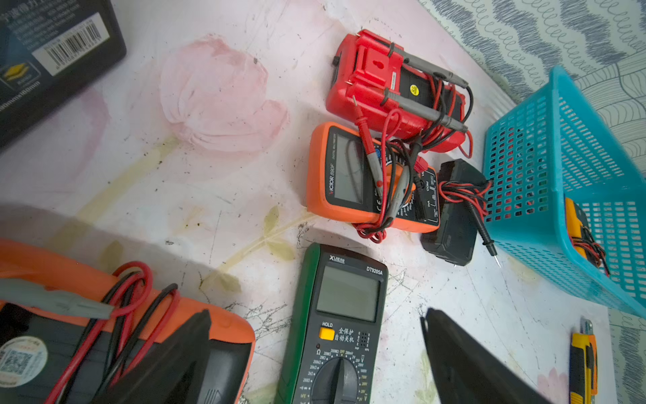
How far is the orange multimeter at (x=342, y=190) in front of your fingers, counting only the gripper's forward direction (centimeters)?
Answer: 11.7 centimeters.
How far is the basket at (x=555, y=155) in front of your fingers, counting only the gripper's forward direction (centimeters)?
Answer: 19.3 centimeters.
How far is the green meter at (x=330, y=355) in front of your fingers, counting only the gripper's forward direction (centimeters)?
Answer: 4.9 centimeters.
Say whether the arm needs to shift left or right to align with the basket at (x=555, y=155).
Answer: Right.
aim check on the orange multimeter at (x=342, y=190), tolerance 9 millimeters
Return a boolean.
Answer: False
